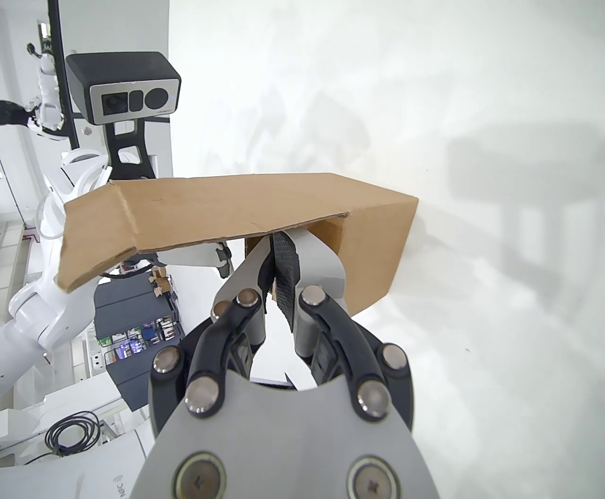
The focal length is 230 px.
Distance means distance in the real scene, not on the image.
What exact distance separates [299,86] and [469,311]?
9.20 inches

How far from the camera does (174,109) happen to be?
18.0 centimetres

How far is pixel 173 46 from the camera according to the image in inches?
16.99

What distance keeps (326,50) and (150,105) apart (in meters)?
0.148

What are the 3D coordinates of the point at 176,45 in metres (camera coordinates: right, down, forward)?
(-0.228, -0.387, 0.424)

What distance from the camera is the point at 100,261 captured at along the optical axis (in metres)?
0.068

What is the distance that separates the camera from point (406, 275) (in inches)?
6.66

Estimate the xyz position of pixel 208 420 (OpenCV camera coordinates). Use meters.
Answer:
(-0.020, 0.042, 0.051)

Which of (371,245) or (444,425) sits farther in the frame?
(444,425)

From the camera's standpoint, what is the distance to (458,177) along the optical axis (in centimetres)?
13.0

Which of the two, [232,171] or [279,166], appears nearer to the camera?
[279,166]

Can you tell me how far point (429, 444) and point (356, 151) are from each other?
255 millimetres

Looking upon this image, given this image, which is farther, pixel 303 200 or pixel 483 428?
pixel 483 428

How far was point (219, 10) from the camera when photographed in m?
0.287

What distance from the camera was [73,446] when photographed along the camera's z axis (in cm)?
43.1

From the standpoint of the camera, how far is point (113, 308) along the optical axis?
3946mm

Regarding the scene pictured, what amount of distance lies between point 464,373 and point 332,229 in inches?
5.65
